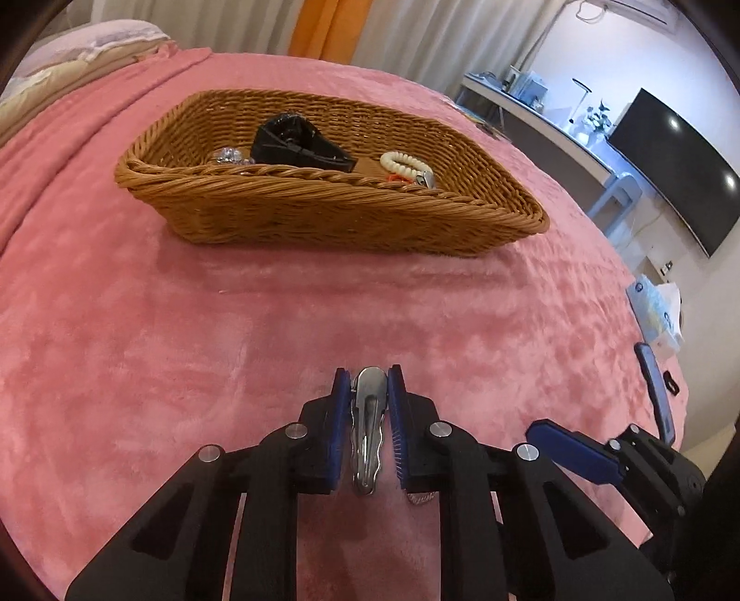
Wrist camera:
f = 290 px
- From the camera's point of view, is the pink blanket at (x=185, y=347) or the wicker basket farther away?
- the wicker basket
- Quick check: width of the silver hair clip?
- 1.3 cm
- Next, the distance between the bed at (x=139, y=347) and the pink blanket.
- 2.5 cm
